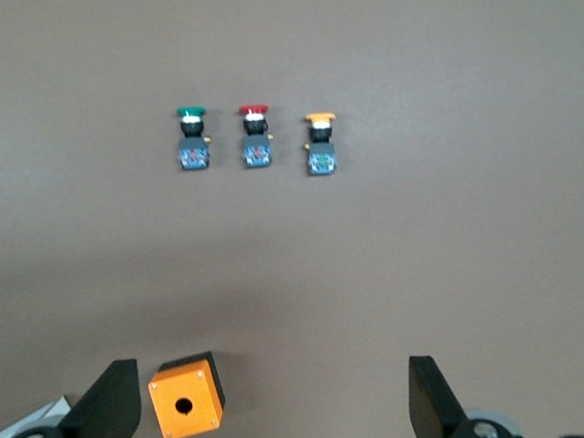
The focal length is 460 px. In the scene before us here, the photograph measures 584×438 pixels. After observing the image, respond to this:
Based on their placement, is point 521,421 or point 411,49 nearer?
point 411,49

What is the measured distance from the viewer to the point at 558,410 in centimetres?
65.4

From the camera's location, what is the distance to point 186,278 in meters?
0.630

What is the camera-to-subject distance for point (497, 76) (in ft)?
1.960

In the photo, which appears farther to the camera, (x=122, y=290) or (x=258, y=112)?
(x=122, y=290)

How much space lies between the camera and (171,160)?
0.611m

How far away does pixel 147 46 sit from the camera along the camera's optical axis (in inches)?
23.32

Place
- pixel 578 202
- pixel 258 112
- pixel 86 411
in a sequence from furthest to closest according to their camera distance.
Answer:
pixel 578 202 → pixel 258 112 → pixel 86 411

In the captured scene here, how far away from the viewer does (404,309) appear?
25.03 inches

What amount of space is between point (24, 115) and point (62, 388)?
373 mm

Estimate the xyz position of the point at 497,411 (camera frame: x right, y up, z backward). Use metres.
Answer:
(0.293, -0.274, -0.654)

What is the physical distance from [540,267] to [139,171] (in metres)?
0.563

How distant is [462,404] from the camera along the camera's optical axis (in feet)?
2.141

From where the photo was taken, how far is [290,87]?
0.599m

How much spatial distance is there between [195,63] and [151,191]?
0.179 m

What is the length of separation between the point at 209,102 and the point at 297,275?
0.851 feet

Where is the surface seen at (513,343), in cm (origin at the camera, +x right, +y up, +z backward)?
(31.1, -17.5, -64.2)

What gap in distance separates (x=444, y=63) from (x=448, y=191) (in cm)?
17.1

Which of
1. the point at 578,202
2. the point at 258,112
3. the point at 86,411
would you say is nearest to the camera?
the point at 86,411

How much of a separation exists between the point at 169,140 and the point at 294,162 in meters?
0.169

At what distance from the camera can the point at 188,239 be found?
2.045ft

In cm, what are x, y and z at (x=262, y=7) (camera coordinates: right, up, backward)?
(-3.8, 27.5, -58.6)
